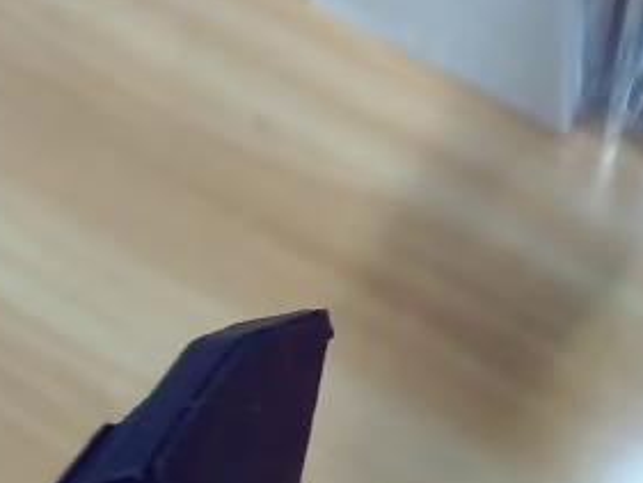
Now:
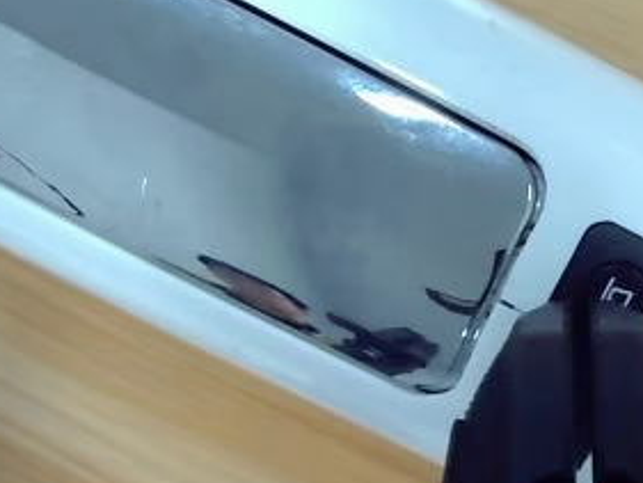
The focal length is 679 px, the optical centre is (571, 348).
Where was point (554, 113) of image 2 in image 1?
out of view
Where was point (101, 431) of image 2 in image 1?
out of view
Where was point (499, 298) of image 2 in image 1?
out of view
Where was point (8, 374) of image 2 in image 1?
out of view
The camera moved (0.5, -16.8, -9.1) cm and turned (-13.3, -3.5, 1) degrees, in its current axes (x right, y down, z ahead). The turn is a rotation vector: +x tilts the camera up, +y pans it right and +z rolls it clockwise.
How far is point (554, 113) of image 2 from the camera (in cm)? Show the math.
Match in image 1: out of view, so can't triangulate
Depth by eye ~ 12.0 cm
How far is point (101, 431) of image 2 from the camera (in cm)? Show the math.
Match in image 1: out of view, so can't triangulate
Depth by eye ~ 37.3 cm
